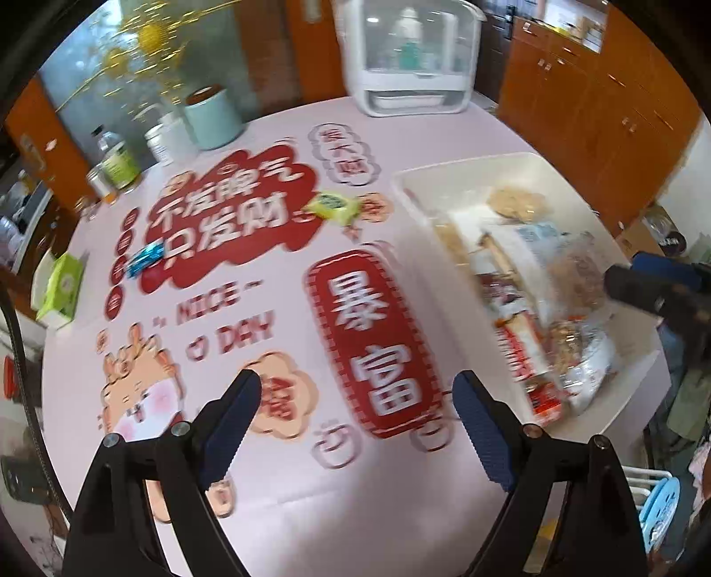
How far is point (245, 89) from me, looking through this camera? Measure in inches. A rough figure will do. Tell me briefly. Point (245, 89) sits 18in from the camera.
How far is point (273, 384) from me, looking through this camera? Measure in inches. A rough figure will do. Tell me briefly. Point (273, 384) sits 10in from the camera.
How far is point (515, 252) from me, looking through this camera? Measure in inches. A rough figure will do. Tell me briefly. Point (515, 252) sits 10in from the camera.
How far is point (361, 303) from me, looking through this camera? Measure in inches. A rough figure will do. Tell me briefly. Point (361, 303) sits 11in from the camera.
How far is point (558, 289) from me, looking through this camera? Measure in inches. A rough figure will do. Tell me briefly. Point (558, 289) sits 9in from the camera.
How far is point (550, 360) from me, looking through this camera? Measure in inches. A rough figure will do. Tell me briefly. Point (550, 360) sits 8in from the camera.
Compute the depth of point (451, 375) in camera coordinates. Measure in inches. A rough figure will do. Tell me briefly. Measured from the camera, point (451, 375) is 10in away.
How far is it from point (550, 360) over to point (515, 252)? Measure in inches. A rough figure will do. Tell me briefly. Measured in 3D, the distance from point (550, 360) to point (515, 252) is 5in.
